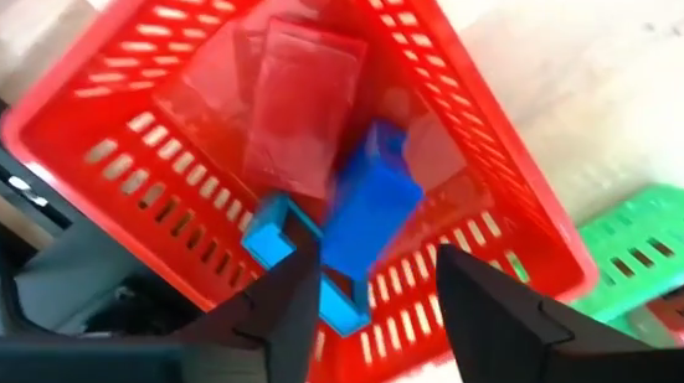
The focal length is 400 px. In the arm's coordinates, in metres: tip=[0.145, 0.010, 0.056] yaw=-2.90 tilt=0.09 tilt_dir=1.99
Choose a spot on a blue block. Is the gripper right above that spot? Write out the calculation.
Blue block: pixel (368, 212)
Where the gripper would land: (372, 228)
Gap right in the image ≈ -0.002 m
Gap up in the image ≈ 0.006 m
Image right, in the arm's axes = (cos(yaw), sin(yaw)) = (cos(-2.90), sin(-2.90)) = (-0.971, -0.239)
Image up, in the arm's axes = (-sin(yaw), cos(yaw)) = (0.239, -0.971)
Move = gap right * image right + gap up * image up = -0.002 * (-0.971, -0.239) + 0.006 * (0.239, -0.971) = (0.003, -0.005) m
Goal = tip + move = (0.145, 0.010) + (0.003, -0.005) = (0.148, 0.005) m
Distance to move = sqrt(0.003^2 + (-0.005)^2) = 0.006 m
Lined up (within 0.02 m)? 0.006 < 0.02, so yes
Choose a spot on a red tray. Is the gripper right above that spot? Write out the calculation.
Red tray: pixel (139, 138)
Where the gripper would land: (372, 228)
Gap right in the image ≈ -0.083 m
Gap up in the image ≈ 0.019 m
Image right, in the arm's axes = (cos(yaw), sin(yaw)) = (cos(-2.90), sin(-2.90)) = (-0.971, -0.239)
Image up, in the arm's axes = (-sin(yaw), cos(yaw)) = (0.239, -0.971)
Move = gap right * image right + gap up * image up = -0.083 * (-0.971, -0.239) + 0.019 * (0.239, -0.971) = (0.085, 0.001) m
Goal = tip + move = (0.145, 0.010) + (0.085, 0.001) = (0.230, 0.011) m
Distance to move = sqrt(0.085^2 + 0.001^2) = 0.085 m
Lined up (within 0.02 m)? 0.085 >= 0.02, so no
